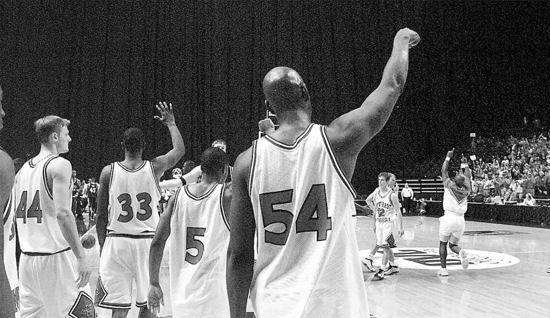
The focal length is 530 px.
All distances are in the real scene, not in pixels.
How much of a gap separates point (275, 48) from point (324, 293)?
847 inches

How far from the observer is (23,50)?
62.4 feet

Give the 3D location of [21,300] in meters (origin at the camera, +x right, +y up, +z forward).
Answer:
(-1.69, -0.94, 3.55)

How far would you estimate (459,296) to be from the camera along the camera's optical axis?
6.84m

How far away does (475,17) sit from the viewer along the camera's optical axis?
26594 millimetres

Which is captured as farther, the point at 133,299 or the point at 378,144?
the point at 378,144

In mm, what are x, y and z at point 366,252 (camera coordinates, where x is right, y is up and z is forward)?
(1891, -1936, 11055)

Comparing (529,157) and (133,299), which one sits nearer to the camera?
(133,299)

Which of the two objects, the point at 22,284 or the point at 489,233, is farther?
the point at 489,233

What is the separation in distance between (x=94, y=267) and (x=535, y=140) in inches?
794

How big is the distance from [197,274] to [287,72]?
1576mm

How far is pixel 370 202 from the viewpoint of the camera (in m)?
8.67

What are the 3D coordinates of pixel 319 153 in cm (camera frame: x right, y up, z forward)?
(16, 2, 190)

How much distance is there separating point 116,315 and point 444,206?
5.87 metres

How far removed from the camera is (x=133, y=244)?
4.09 m

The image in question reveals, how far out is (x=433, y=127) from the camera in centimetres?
2797

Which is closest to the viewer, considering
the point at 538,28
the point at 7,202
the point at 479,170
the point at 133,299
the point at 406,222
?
the point at 7,202

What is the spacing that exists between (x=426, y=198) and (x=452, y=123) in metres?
6.15

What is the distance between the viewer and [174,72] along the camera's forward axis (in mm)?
21453

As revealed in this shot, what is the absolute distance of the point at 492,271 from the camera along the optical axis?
28.8 feet

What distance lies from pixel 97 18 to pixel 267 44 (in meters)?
6.90

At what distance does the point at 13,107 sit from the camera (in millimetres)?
18875

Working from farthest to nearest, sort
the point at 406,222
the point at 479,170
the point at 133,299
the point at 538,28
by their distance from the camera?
the point at 538,28
the point at 479,170
the point at 406,222
the point at 133,299
